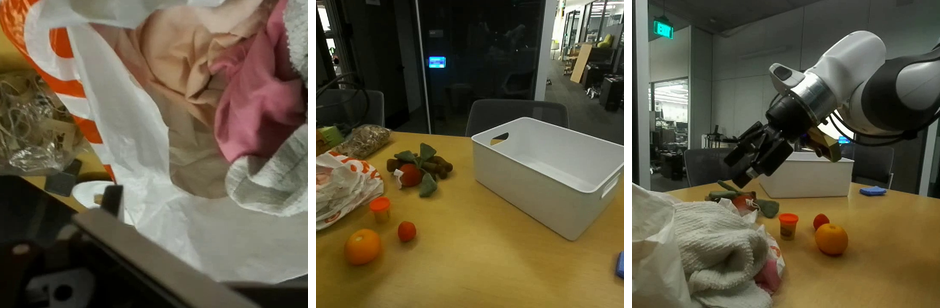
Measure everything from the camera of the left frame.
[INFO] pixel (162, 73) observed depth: 31.6 centimeters
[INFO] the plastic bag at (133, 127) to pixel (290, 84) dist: 10.8 centimeters
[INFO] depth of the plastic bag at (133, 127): 27.0 centimeters
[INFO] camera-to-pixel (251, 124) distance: 25.2 centimeters
